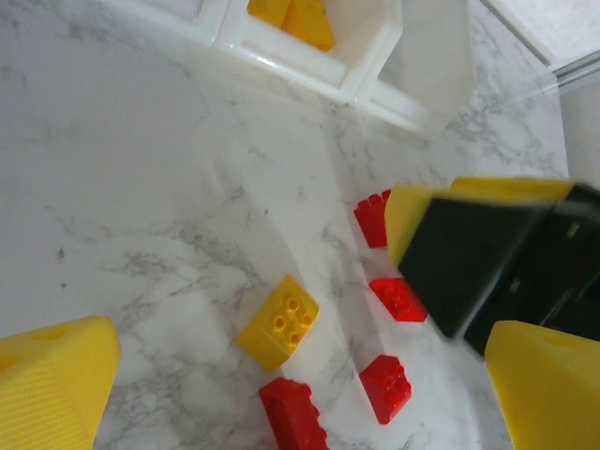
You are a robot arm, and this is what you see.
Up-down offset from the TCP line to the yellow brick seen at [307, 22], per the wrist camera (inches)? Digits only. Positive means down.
-3

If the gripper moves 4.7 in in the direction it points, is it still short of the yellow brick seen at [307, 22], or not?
Yes.

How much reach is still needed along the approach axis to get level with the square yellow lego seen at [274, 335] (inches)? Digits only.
4

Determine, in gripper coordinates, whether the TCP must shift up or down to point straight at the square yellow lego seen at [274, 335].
down

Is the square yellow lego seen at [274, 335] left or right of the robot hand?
left

